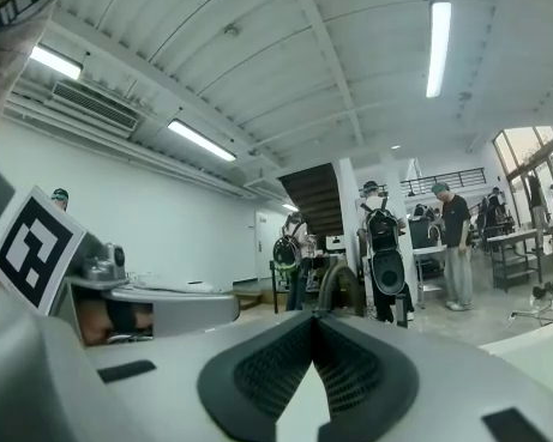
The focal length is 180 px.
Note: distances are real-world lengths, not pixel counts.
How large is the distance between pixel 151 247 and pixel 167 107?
226.5cm

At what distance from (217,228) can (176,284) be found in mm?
1581

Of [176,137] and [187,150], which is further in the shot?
[187,150]

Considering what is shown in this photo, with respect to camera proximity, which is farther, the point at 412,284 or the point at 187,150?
the point at 187,150

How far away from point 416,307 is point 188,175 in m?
4.415

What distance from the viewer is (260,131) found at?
285.3cm

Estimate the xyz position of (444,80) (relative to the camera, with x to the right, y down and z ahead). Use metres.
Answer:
(2.122, -1.916, 1.371)

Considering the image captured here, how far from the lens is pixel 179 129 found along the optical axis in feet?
7.181

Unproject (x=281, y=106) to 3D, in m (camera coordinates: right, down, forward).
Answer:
(0.020, -1.620, 2.305)

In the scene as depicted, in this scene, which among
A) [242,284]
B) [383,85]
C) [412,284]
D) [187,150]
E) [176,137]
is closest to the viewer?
[383,85]

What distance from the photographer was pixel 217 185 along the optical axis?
12.877ft

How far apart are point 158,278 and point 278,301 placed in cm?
210.9

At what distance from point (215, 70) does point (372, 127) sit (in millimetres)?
2526

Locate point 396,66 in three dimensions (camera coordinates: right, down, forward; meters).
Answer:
(1.321, -1.859, 1.424)

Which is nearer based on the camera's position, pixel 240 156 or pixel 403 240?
pixel 403 240

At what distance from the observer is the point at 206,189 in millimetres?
4133

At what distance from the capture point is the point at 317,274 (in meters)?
3.049

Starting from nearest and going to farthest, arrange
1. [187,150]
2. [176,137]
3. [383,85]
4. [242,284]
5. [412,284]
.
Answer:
[383,85] → [412,284] → [176,137] → [187,150] → [242,284]

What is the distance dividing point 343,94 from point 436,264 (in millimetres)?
2940

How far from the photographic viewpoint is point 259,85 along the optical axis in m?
1.961

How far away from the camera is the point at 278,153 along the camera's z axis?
3.519m

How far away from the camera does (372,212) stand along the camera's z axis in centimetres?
173.1

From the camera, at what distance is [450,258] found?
153.8cm
